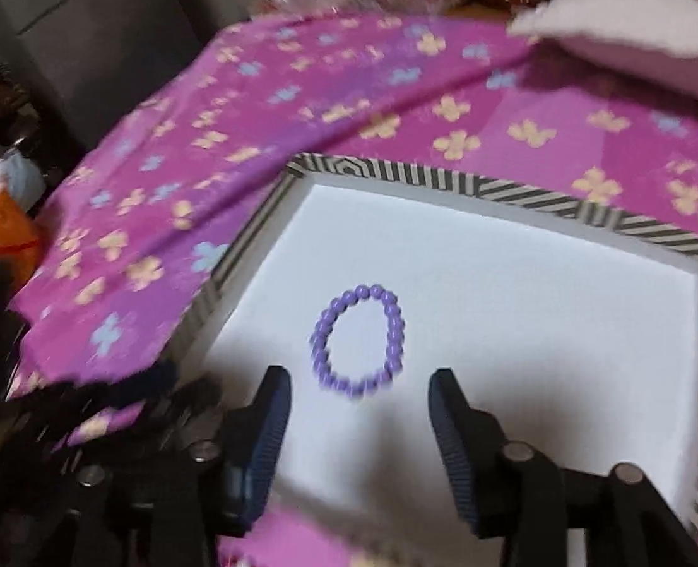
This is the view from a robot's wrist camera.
The point at (61, 88) appears at a camera distance of 81.2 cm.
The point at (600, 314) sits 20.5 cm from the camera.
The z-distance from the camera to the point at (594, 235) is 22.5 cm.
The range from the camera to the point at (654, 277) is 20.4 cm.
The point at (600, 314) lies at a distance from the point at (594, 235) of about 5.7 cm.
The point at (70, 246) is at a depth of 41.4 cm.
